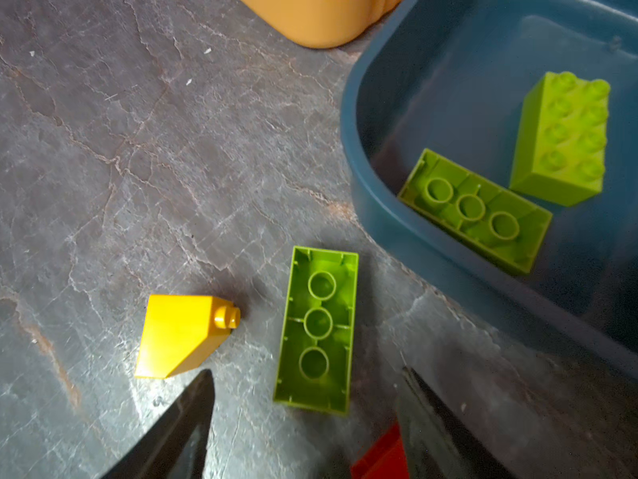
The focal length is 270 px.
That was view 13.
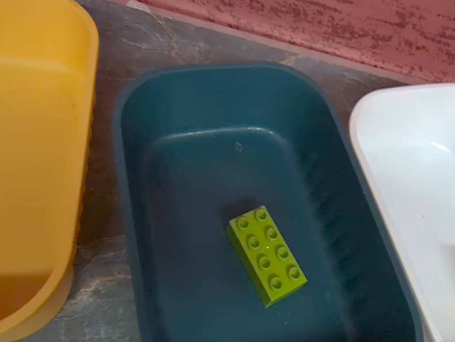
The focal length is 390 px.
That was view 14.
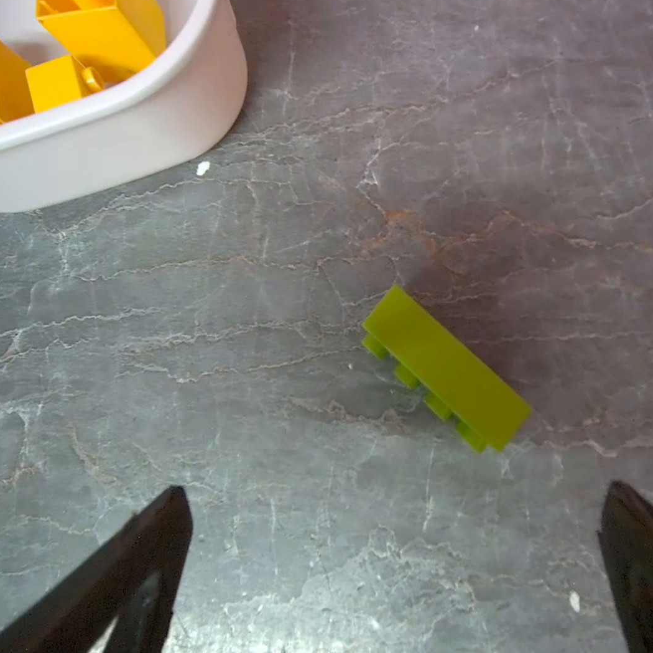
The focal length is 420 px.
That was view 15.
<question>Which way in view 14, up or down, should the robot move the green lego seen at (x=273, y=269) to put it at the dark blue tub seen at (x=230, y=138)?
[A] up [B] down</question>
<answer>[A] up</answer>
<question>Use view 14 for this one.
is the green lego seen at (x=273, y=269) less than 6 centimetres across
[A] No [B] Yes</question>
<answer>[B] Yes</answer>
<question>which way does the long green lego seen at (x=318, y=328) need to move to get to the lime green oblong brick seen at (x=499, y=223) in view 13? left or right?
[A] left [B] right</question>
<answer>[B] right</answer>
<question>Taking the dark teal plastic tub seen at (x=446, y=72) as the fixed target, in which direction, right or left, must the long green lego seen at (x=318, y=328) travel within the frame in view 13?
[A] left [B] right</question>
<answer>[B] right</answer>
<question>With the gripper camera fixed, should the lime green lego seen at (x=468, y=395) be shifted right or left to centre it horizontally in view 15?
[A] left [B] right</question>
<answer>[A] left</answer>
